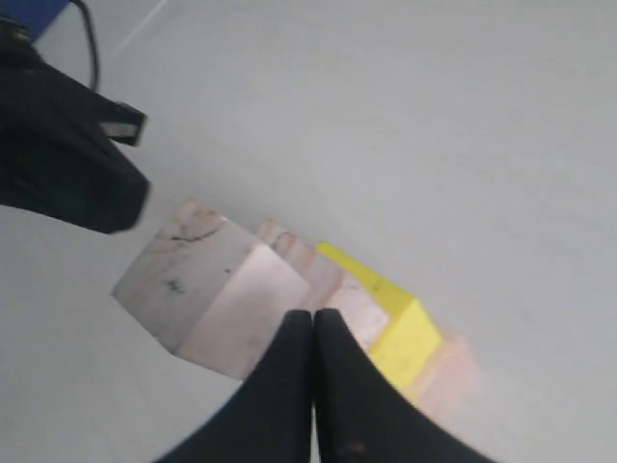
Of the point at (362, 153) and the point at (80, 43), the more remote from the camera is the point at (80, 43).
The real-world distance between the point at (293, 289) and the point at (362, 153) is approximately 293mm.
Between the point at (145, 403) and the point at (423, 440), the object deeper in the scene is the point at (145, 403).
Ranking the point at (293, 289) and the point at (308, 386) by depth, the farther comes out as the point at (293, 289).
